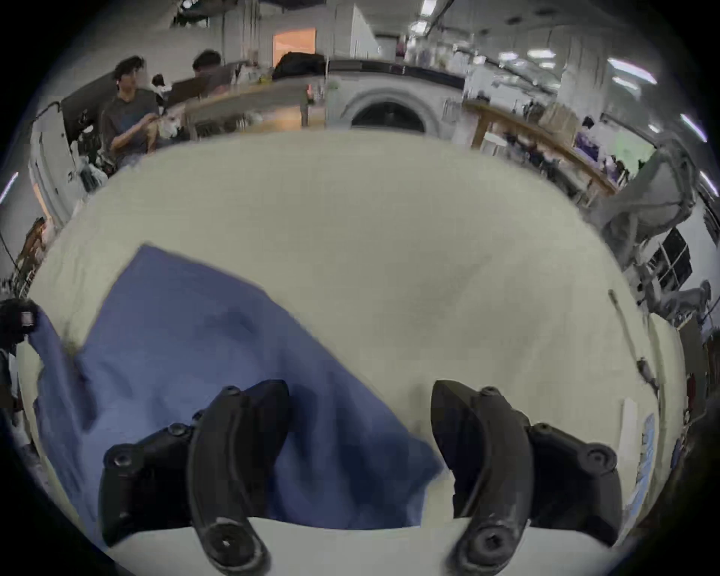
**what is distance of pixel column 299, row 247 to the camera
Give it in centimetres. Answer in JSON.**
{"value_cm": 17.2}

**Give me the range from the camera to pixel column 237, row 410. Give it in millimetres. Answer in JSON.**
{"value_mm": 65}

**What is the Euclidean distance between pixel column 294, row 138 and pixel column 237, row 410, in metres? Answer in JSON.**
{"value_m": 0.475}

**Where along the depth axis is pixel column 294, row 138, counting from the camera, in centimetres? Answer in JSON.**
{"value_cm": 36.2}

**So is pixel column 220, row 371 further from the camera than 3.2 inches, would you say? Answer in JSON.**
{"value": true}

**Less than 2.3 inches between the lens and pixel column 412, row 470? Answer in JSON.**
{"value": false}

